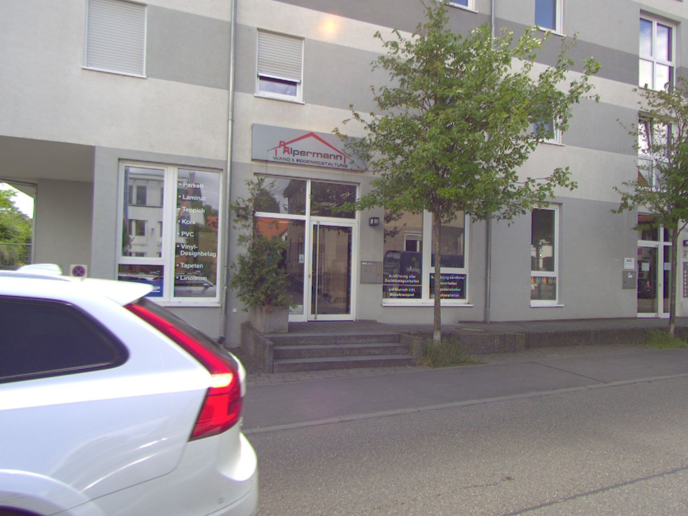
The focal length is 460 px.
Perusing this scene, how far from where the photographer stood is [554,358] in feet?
27.8

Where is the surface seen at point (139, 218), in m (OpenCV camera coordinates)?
(-3.95, -0.73, 8.90)

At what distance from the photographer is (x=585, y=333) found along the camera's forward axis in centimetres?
1065

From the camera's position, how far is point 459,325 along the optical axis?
988cm

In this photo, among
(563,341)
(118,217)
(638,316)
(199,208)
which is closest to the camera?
(118,217)

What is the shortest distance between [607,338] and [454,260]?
3.88m

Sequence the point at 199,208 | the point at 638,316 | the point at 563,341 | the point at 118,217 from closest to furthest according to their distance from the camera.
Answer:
the point at 118,217 < the point at 199,208 < the point at 563,341 < the point at 638,316

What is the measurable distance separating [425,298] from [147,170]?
6.67m

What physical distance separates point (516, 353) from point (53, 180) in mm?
11524

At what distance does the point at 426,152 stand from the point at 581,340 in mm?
6314

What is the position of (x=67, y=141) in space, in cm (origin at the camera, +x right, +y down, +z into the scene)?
(-497, -202, 827)

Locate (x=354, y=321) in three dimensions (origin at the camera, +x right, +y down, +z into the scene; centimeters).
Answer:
(22, 129, 970)

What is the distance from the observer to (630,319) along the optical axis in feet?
40.2

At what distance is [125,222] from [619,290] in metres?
12.9

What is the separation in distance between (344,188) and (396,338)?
4279mm

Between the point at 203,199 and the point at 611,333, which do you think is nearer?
the point at 203,199

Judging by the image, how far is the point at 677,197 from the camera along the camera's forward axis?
10.7 metres

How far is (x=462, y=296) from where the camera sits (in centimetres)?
1145

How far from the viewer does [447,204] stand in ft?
29.4

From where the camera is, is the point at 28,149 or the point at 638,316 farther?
the point at 638,316

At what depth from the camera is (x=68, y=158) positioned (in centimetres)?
964

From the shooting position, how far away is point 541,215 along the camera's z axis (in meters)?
13.7

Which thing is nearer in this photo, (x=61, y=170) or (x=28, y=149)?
(x=28, y=149)
